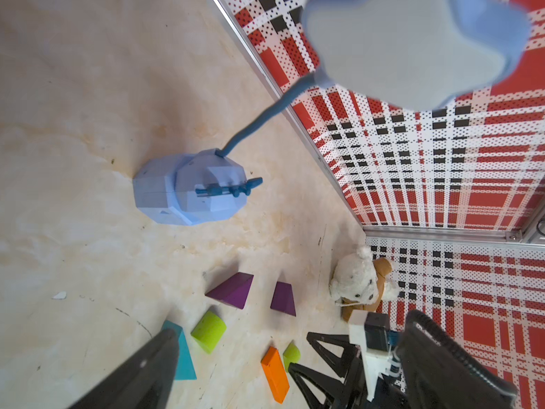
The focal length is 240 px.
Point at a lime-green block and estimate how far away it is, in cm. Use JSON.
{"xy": [208, 331], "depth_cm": 26.9}
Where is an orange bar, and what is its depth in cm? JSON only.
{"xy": [271, 364], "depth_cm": 37.1}
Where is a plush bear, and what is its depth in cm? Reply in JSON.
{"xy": [360, 287], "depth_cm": 57.2}
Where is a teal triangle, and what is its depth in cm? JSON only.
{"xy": [185, 373], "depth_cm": 22.6}
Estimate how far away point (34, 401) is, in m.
0.162
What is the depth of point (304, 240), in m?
0.489
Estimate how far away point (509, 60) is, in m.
0.046
